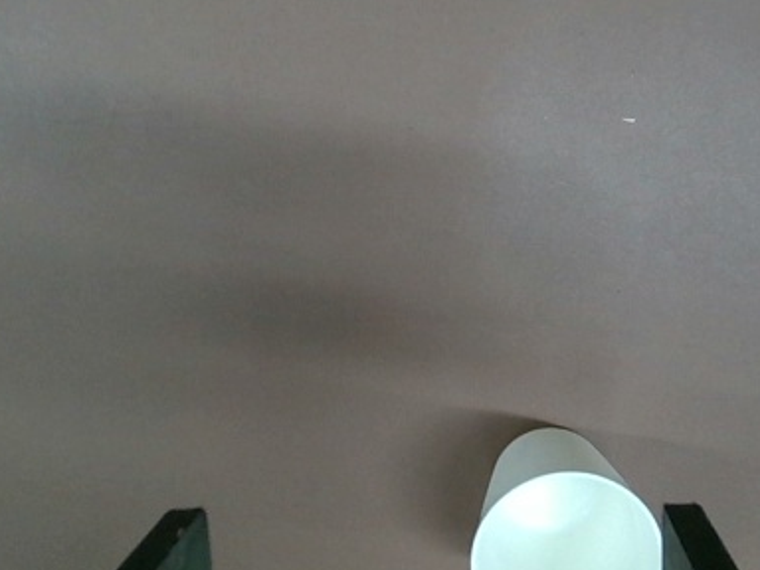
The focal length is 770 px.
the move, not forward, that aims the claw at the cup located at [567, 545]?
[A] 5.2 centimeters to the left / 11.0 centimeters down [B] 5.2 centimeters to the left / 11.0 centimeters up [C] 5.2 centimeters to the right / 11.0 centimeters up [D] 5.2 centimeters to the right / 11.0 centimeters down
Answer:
D
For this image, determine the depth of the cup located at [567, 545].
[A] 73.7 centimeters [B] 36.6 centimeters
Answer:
B
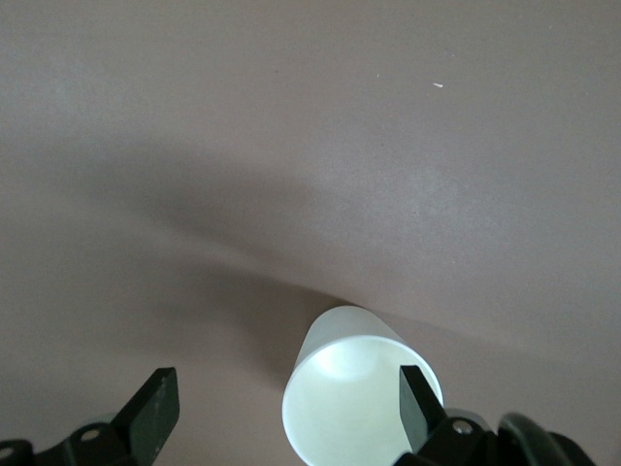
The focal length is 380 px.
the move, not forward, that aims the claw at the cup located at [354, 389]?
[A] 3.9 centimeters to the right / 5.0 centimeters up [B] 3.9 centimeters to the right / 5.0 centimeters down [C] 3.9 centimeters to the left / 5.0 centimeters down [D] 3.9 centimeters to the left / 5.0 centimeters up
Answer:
B
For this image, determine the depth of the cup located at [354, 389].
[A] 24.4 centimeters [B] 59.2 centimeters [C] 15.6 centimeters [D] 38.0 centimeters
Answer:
A
